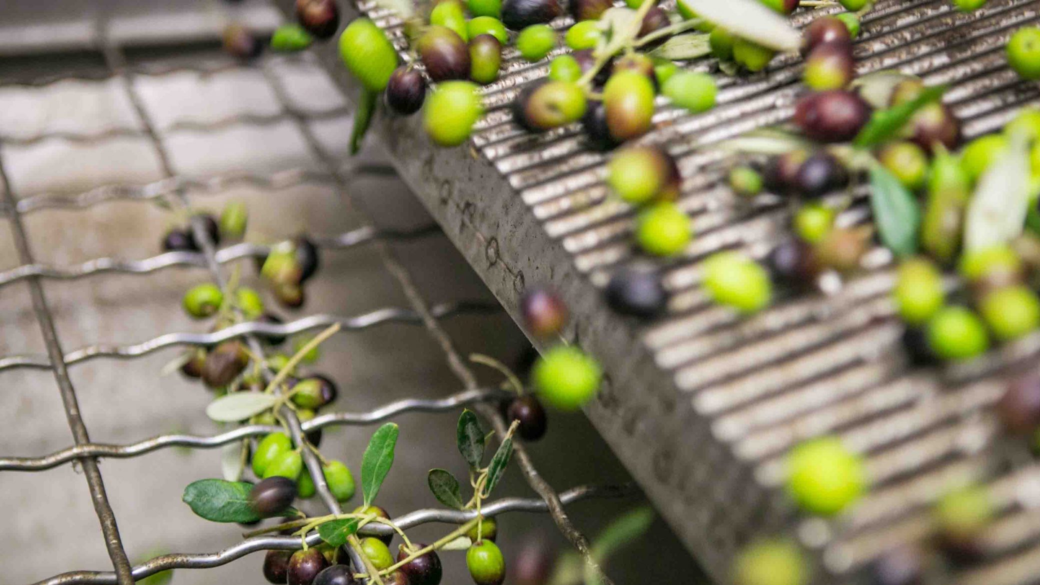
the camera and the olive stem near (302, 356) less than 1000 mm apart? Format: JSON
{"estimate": true}
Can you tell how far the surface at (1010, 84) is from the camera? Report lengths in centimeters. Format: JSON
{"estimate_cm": 42.0}
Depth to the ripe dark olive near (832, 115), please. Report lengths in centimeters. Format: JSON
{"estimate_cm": 38.7}
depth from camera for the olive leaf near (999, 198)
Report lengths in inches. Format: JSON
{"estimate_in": 14.4}
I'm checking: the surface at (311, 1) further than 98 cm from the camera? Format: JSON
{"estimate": false}
